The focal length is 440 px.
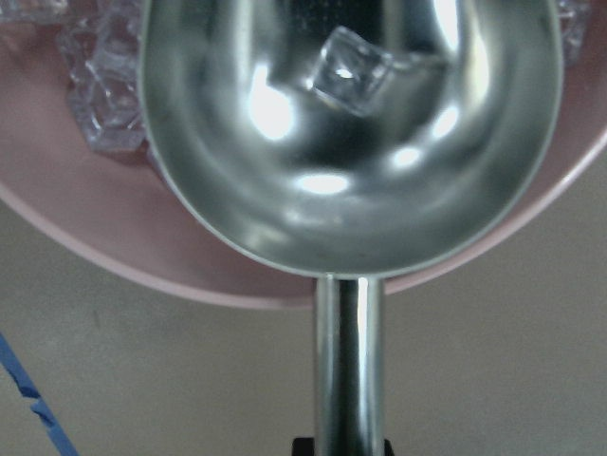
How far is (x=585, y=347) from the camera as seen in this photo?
240mm

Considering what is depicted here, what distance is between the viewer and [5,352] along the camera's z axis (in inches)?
9.52

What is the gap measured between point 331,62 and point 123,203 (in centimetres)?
8.3

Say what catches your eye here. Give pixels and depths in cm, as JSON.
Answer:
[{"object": "scoop", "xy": [351, 189], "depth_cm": 11.6}]

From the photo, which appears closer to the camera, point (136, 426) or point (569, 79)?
point (569, 79)

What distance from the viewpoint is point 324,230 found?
0.11 metres

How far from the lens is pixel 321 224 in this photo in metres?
0.11

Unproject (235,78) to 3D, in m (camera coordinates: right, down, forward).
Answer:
(-0.019, -0.040, 0.119)

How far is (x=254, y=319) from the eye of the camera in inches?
9.24

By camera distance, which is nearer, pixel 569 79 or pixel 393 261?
pixel 393 261

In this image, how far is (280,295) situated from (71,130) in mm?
94

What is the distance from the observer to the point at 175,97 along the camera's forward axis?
0.11 metres

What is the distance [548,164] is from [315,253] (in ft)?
0.23

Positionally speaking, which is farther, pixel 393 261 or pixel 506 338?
pixel 506 338

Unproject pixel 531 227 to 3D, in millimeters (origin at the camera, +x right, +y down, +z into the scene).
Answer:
(114, 0, 220)

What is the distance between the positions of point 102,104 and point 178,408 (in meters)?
0.18

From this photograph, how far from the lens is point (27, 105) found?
14.3 cm

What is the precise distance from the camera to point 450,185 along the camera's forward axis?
111mm
